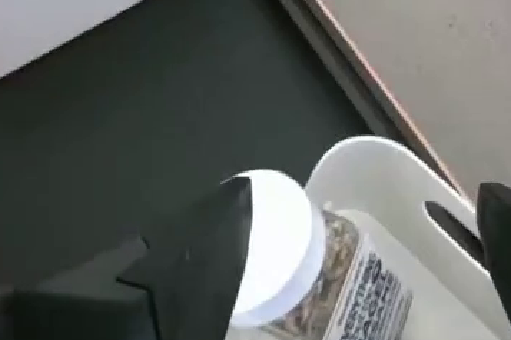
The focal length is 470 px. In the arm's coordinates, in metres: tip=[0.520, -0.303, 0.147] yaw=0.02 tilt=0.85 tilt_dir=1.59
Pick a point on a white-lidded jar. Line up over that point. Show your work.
White-lidded jar: pixel (301, 273)
Spot straight below the gripper: (359, 233)
Gap right in the image ≈ -0.016 m
Gap up in the image ≈ -0.015 m
Image right, in the arm's axes = (cos(yaw), sin(yaw)) = (cos(0.02), sin(0.02)) = (1.000, 0.020)
Image up, in the arm's axes = (-sin(yaw), cos(yaw)) = (-0.020, 1.000)
Move = gap right × image right + gap up × image up = -0.016 × (1.000, 0.020) + (-0.015) × (-0.020, 1.000) = (-0.016, -0.015) m
Goal = tip + move = (0.520, -0.303) + (-0.016, -0.015) = (0.504, -0.318) m
Length of the move = √((-0.016)² + (-0.015)²) = 0.022 m
Lined up before moving (within 0.02 m)? 0.022 ≥ 0.02, so no
